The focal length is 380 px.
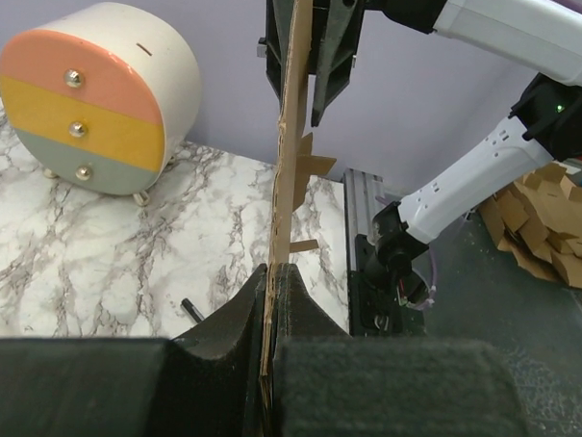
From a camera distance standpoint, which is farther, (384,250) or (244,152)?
(244,152)

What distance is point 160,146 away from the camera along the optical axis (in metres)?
0.531

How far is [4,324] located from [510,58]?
0.634 metres

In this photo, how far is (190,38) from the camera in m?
0.691

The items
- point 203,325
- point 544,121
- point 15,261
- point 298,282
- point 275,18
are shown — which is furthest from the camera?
point 15,261

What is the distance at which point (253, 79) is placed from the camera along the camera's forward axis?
0.733 m

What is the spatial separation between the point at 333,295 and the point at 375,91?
0.401 metres

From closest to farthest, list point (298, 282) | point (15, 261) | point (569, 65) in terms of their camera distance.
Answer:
point (298, 282) < point (569, 65) < point (15, 261)

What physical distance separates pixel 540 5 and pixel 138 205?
23.13 inches

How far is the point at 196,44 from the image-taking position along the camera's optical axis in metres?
0.698

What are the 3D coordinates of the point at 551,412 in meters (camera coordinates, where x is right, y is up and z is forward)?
(0.400, -0.297, 0.564)

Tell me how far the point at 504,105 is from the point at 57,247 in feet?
2.683

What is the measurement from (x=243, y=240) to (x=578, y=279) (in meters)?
0.703

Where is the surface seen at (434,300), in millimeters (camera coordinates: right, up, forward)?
(254, -146, 661)

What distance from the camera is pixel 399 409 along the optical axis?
30 millimetres

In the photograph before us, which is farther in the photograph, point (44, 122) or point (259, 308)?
point (44, 122)

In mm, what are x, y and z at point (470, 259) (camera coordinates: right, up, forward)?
(371, -84, 769)

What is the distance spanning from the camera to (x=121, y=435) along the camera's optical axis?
29 millimetres

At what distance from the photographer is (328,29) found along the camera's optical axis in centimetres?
24.3

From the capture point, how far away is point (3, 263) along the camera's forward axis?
0.498 m

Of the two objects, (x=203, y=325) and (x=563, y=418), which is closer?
(x=203, y=325)

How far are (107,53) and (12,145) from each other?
328 mm

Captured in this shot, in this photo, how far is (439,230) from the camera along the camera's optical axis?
530mm
